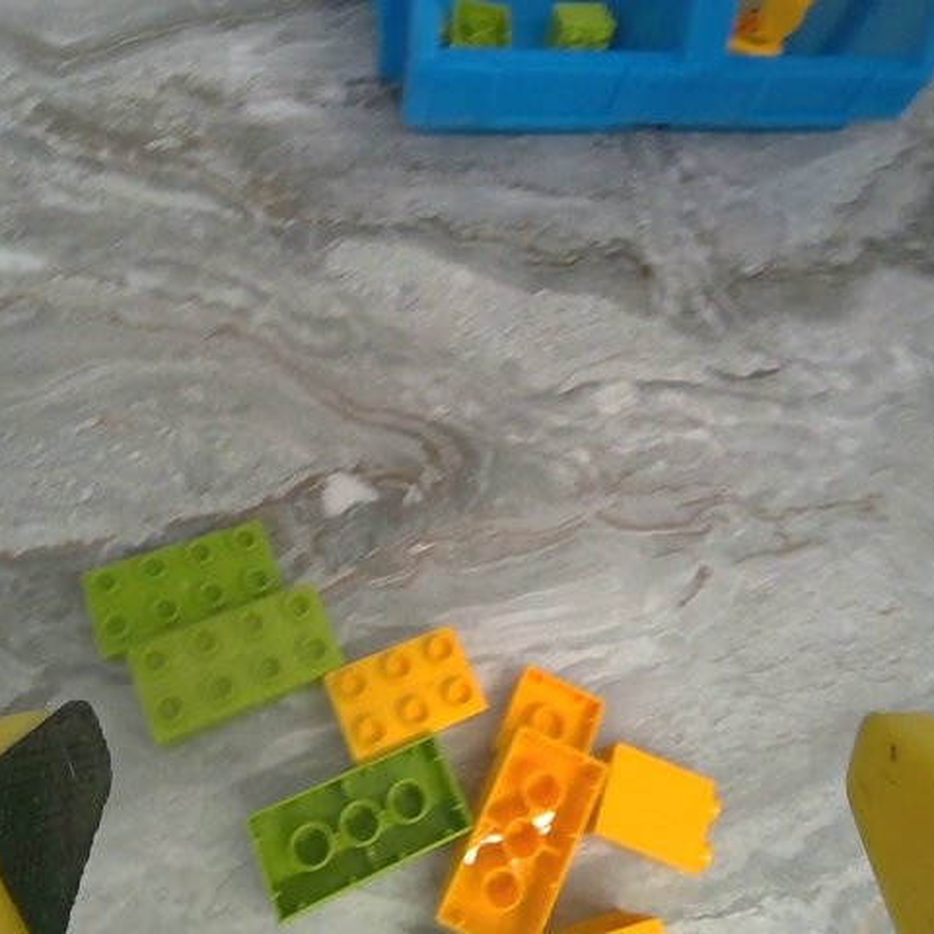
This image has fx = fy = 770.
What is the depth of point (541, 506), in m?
0.320
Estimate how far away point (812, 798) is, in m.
0.287
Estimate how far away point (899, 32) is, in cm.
43.1
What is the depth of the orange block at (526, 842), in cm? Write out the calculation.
Actual size ~ 3.1 cm
Edge pixels: (477, 823), (571, 861)
Size in pixels = sqrt((571 - 477)**2 + (861 - 823)**2) = 101 px
Depth = focal length * actual size / size in pixels = 770 * 3.1 / 101 = 23.6 cm
